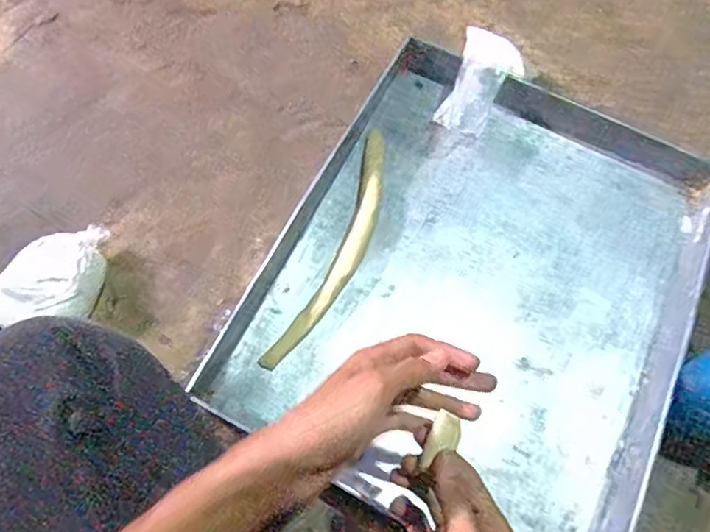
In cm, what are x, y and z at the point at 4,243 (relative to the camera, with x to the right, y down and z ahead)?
(-38.1, -2.4, 58.6)

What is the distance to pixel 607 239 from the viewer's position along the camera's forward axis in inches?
25.54

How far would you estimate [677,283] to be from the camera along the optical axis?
0.629m

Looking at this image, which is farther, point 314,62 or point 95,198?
point 314,62

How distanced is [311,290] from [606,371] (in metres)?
0.324

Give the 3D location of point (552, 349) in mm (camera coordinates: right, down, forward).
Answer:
(211, 89, 599)

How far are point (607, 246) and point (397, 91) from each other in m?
0.314

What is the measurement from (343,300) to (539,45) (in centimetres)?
44.0

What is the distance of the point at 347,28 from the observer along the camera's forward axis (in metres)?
0.744

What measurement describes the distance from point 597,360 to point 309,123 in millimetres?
429

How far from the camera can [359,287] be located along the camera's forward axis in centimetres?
60.7

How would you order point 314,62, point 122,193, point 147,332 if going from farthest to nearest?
point 314,62, point 122,193, point 147,332

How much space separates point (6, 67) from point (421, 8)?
54.7 cm

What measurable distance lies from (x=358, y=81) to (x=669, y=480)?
0.574 meters

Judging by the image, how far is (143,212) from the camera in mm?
623

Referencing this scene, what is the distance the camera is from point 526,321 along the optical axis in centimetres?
61.0

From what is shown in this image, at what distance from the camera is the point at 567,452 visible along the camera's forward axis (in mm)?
559

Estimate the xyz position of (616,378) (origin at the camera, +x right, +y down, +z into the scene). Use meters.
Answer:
(0.273, 0.118, 0.588)

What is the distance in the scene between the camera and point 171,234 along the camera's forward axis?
622 millimetres

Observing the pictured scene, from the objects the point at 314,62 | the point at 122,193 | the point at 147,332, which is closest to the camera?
the point at 147,332

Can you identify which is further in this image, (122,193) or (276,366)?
(122,193)

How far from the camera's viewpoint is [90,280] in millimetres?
559
